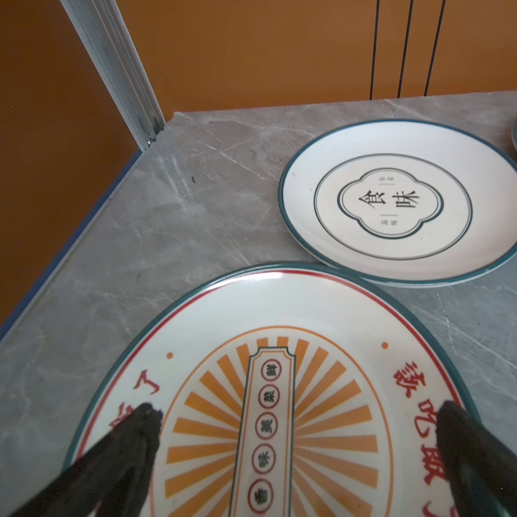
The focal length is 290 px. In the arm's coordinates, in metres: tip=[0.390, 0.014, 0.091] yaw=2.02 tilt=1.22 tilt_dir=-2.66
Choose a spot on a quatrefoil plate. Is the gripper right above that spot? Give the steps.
Quatrefoil plate: pixel (404, 203)
Going straight down, the gripper lands at: (308, 465)
Error right in the image ≈ 0.092 m
Error up in the image ≈ 0.177 m
Image right, in the arm's axes = (cos(yaw), sin(yaw)) = (cos(2.02), sin(2.02)) = (-0.434, 0.901)
Image up, in the arm's axes = (-sin(yaw), cos(yaw)) = (-0.901, -0.434)
Move = error right × image right + error up × image up = 0.092 × (-0.434, 0.901) + 0.177 × (-0.901, -0.434) = (-0.199, 0.006) m
Target = tip + move = (0.390, 0.014) + (-0.199, 0.006) = (0.191, 0.020) m
Distance to move = √((-0.199)² + 0.006²) = 0.199 m
Lined up (within 0.02 m)? 0.199 ≥ 0.02, so no
